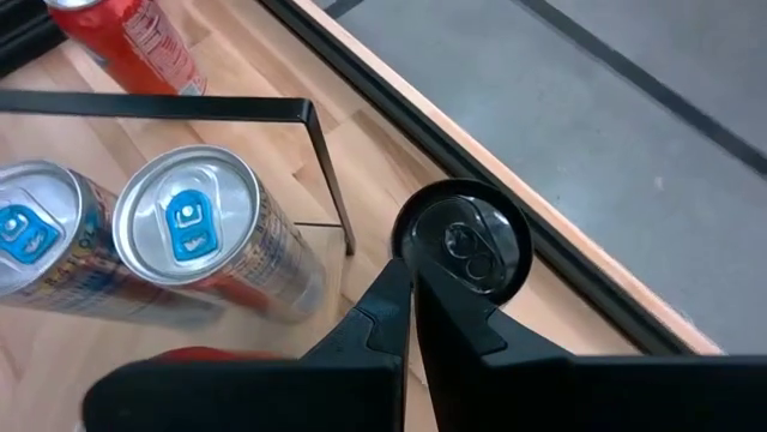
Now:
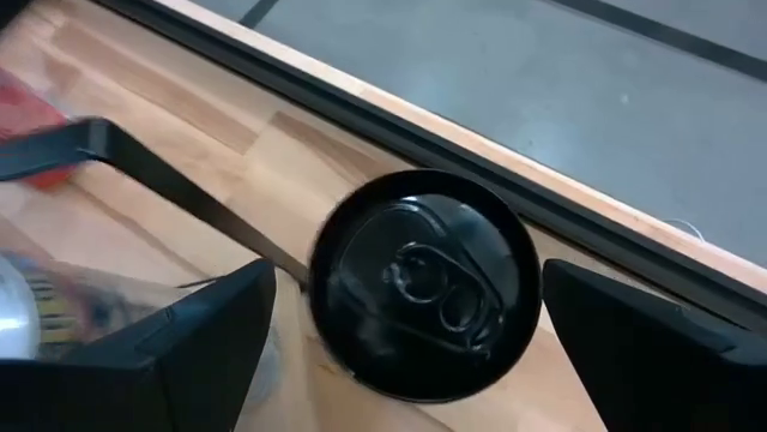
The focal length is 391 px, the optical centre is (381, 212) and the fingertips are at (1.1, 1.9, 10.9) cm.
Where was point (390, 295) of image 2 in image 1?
[440, 248]
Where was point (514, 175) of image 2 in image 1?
[537, 215]
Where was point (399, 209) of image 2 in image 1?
[458, 201]
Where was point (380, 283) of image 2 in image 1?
[435, 240]
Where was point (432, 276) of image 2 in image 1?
[468, 244]
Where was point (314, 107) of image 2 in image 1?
[391, 115]
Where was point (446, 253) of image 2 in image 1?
[480, 234]
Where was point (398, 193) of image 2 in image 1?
[458, 192]
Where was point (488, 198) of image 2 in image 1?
[514, 211]
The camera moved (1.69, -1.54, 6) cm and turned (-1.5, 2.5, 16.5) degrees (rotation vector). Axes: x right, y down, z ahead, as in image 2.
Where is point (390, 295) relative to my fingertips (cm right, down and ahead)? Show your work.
In image 1: (440, 248)
Lens distortion: small
With the camera's turn undone = (440, 248) rotated by (1.5, -2.5, -16.5) degrees = (429, 222)
Parallax in y = 222 - 295 = -73 px
Pixels from centre = 222 - 212 = 10 px
Depth = (focal length * move down - pixels from centre * move ahead) / parallax = (391 * (-1.54) - 10 * 6) / (-73) = (-602.14 - 60) / (-73) = -662.14 / (-73) = 9.1 cm
Right of the camera = (x - centre x) * depth / focal length = (390 - 381) * 9.1 / 391 = 0.2 cm
Down from the camera = (y - centre y) * depth / focal length = (295 - 212) * 9.1 / 391 = 1.9 cm
Offset = (right, down, depth) - fingertips = (0.2, 1.9, 9.1) - (1.1, 1.9, 10.9) = (-0.9, 0.0, -1.8) cm
Between the fingers? yes
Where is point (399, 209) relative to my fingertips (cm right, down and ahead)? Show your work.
In image 1: (458, 201)
Lens distortion: small
With the camera's turn undone = (458, 201) rotated by (1.5, -2.5, -16.5) degrees = (433, 172)
Parallax in y = 172 - 209 = -37 px
Pixels from centre = 172 - 212 = -40 px
Depth = (focal length * move down - pixels from centre * move ahead) / parallax = (391 * (-1.54) - (-40) * 6) / (-37) = (-602.14 - (-240)) / (-37) = -362.14 / (-37) = 9.8 cm
Right of the camera = (x - centre x) * depth / focal length = (399 - 381) * 9.8 / 391 = 0.5 cm
Down from the camera = (y - centre y) * depth / focal length = (209 - 212) * 9.8 / 391 = -0.1 cm
Offset = (right, down, depth) - fingertips = (0.5, -0.1, 9.8) - (1.1, 1.9, 10.9) = (-0.6, -2.0, -1.1) cm
Between the fingers? no
